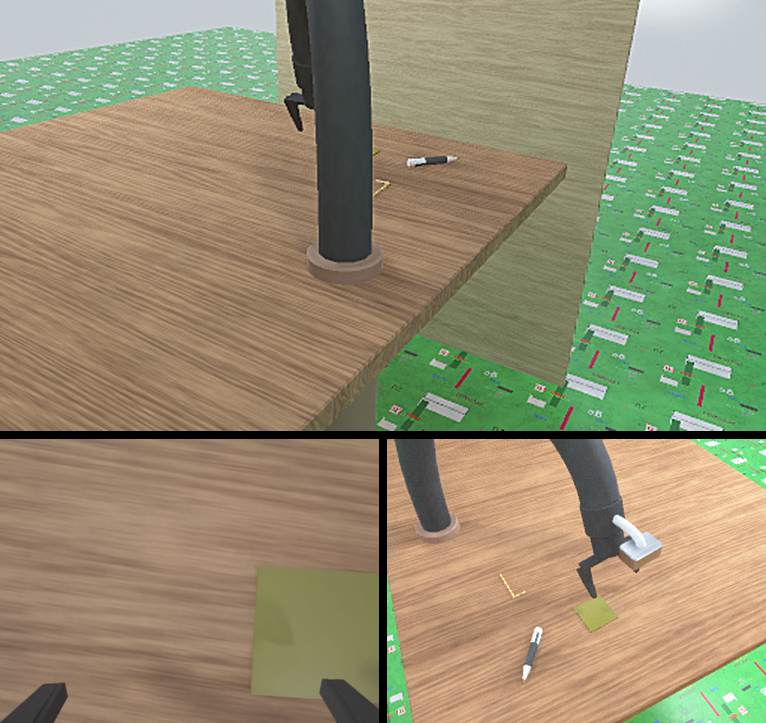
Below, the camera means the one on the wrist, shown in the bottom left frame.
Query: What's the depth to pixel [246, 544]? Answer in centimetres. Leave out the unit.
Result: 13.1
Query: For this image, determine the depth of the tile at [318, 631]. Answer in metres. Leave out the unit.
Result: 0.127
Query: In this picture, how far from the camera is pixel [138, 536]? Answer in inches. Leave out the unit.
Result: 5.2
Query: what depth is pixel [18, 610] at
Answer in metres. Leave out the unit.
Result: 0.134
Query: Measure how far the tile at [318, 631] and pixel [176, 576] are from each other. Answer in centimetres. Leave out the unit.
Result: 6.9
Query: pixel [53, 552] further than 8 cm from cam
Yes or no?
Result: yes
